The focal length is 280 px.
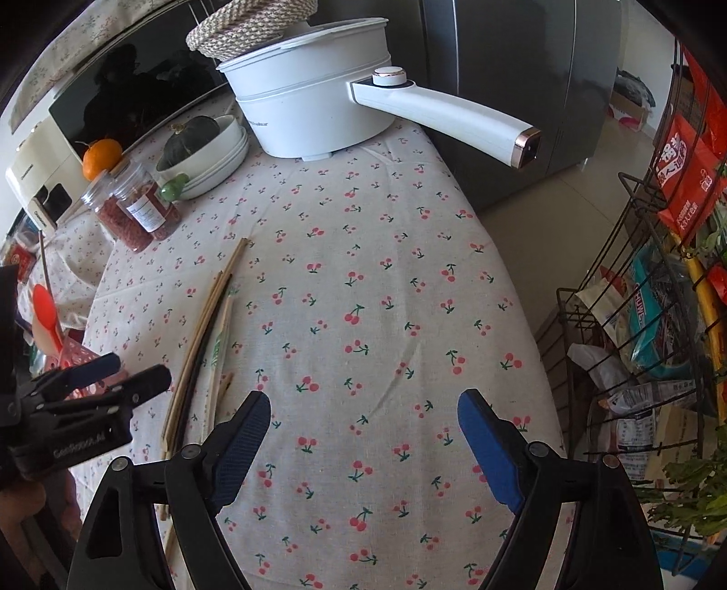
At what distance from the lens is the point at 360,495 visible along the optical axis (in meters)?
0.16

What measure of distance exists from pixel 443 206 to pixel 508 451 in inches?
9.71

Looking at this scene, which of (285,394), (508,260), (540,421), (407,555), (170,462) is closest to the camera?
(170,462)

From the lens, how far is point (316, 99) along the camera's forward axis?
24.3 centimetres

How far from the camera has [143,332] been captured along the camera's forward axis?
260mm

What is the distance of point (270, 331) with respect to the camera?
230mm

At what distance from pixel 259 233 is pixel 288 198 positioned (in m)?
0.06

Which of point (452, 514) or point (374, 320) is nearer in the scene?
point (452, 514)

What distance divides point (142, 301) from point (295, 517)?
320mm

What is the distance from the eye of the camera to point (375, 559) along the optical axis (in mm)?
133

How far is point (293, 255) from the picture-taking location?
264mm

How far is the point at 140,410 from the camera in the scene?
215 mm

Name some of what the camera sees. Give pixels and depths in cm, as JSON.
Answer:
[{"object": "table", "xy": [386, 281], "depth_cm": 23.2}]

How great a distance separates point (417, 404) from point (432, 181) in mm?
236

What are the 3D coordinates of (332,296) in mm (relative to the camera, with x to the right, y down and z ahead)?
(-28, -20, 235)

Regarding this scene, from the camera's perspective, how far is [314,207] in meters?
0.29

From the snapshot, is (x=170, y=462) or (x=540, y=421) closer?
(x=170, y=462)

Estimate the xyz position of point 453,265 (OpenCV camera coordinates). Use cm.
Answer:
(7.5, -4.6, 22.7)
